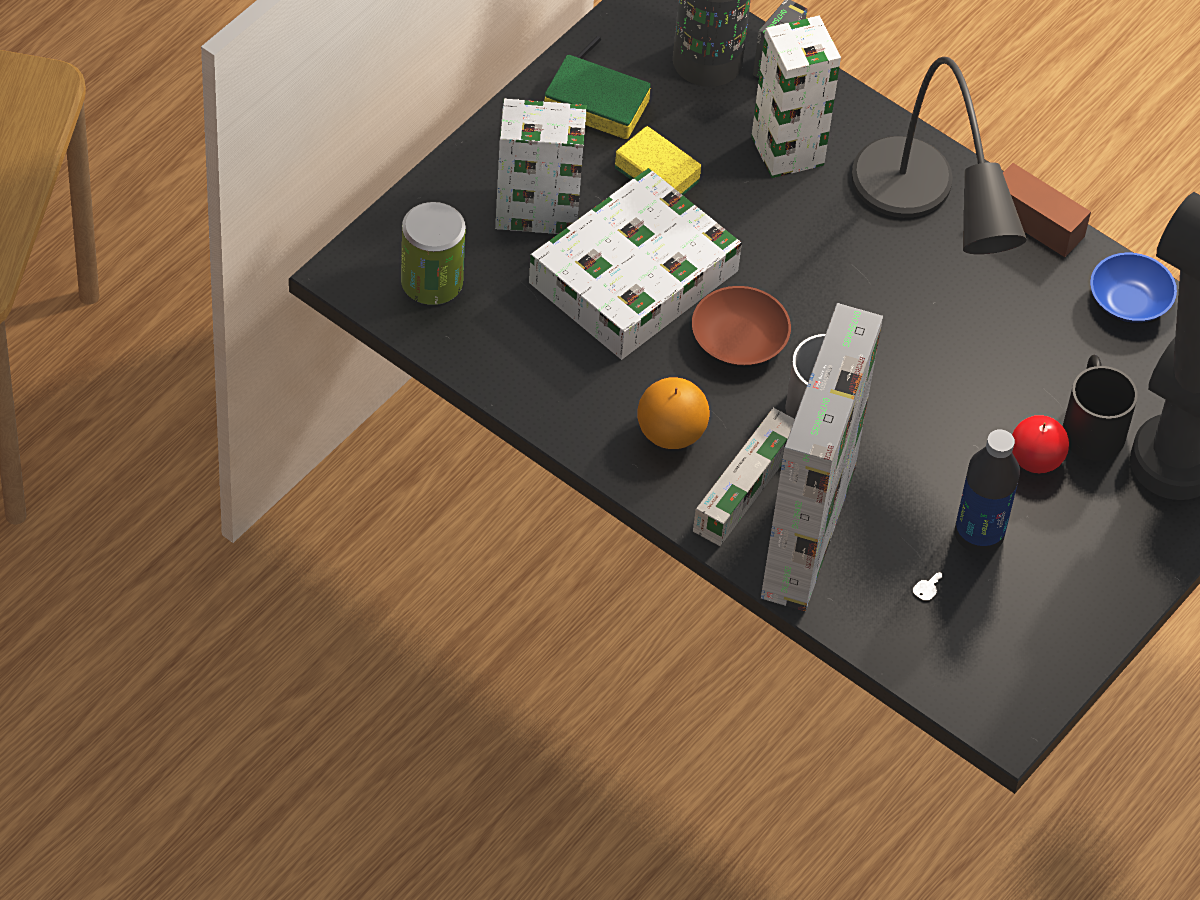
### Tell me the distance between the camera and the box near (743, 479). Use metres. Answer in JSON.
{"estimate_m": 4.47}

### Judge whether the bottle near (988, 495) lies more than 3.1 m away from the camera. Answer in JSON.
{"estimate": true}

### Any idea how far the mug near (1099, 411) is from the can near (432, 253) in metres? Answer in JSON.
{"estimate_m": 0.80}

### Say the depth of the mug near (1099, 411). Use metres. Answer in JSON.
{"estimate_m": 4.60}

### i need the depth for the can near (432, 253)
Use metres. Answer in JSON.
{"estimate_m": 4.56}

### Can you tell how far the point at (478, 475) is from the camera in metres? Answer in JSON.
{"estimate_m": 5.29}

